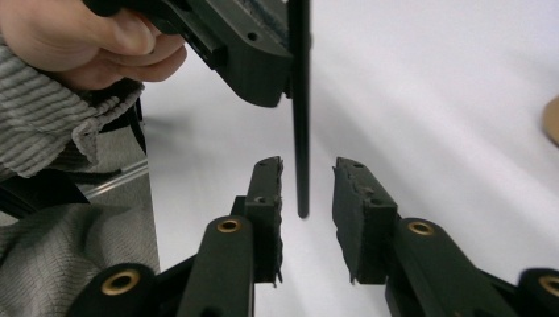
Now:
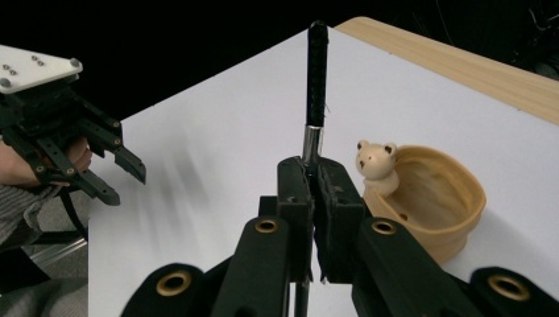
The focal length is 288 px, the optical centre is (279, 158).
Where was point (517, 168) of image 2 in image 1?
out of view
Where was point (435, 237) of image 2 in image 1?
out of view
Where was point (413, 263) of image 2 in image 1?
on the gripper
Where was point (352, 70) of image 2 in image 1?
out of view
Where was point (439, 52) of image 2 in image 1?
out of view
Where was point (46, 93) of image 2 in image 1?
out of view
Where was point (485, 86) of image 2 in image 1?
out of view
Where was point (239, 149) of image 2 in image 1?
[329, 53]
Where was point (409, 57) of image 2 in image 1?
out of view
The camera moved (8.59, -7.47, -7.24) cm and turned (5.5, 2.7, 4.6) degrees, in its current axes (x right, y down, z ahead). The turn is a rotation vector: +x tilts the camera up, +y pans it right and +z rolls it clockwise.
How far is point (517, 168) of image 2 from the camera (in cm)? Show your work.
In image 1: out of view, so can't triangulate
Depth ≈ 27.4 cm
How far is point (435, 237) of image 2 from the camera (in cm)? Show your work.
In image 1: out of view, so can't triangulate
Depth ≈ 18.0 cm
